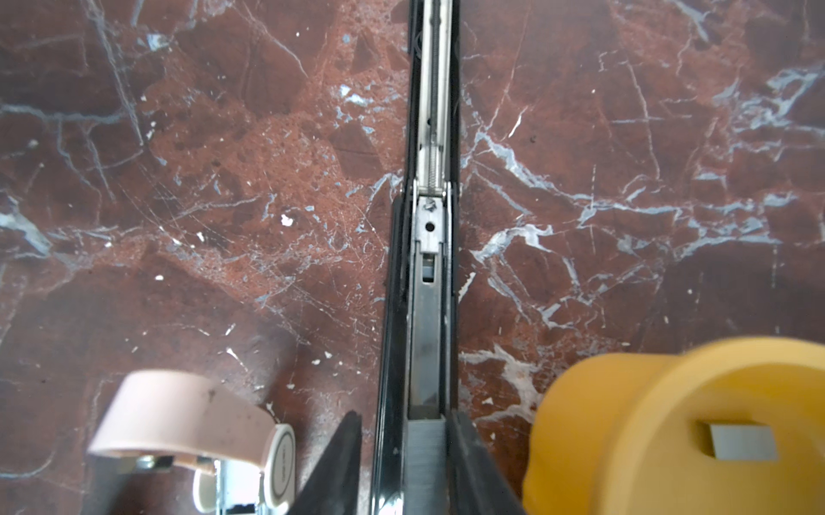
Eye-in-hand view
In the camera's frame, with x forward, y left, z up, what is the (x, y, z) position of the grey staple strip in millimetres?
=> (91, -8, -56)
